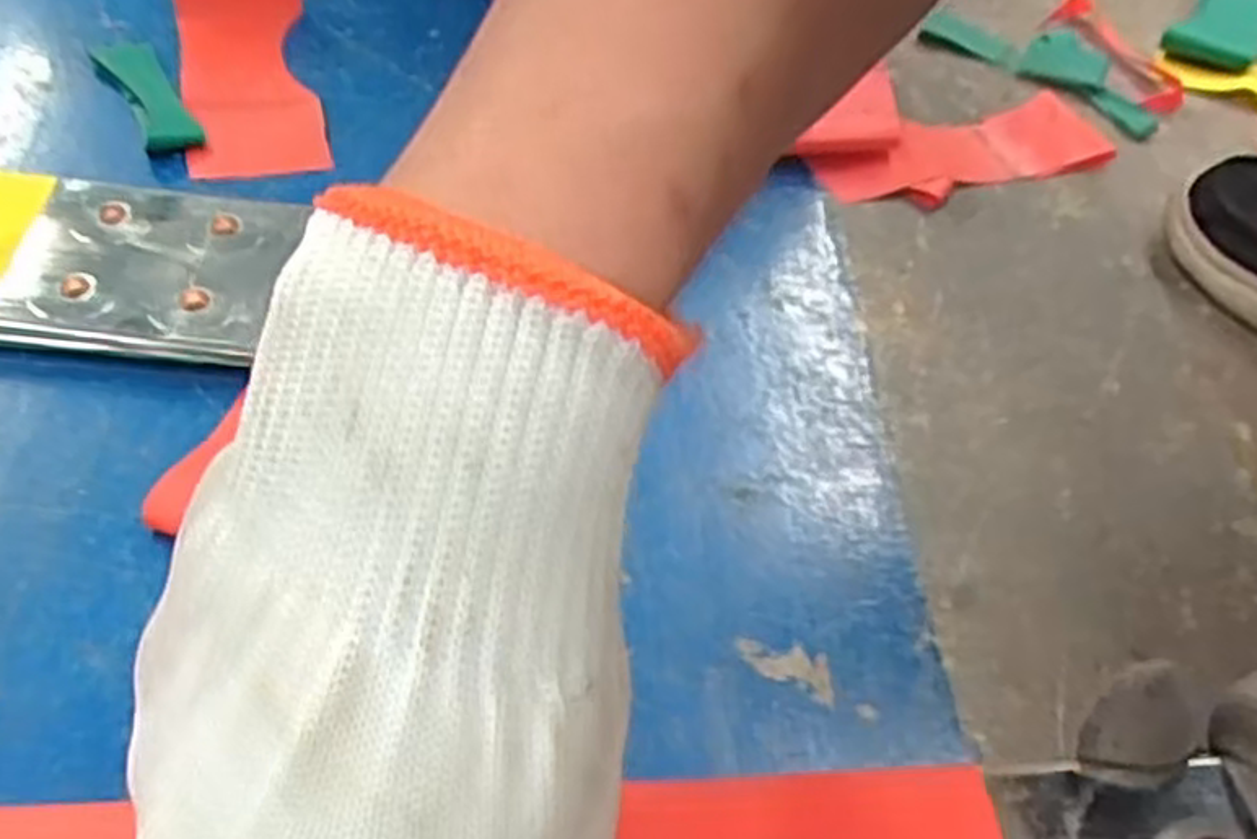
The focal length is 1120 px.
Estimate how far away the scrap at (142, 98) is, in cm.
58.1
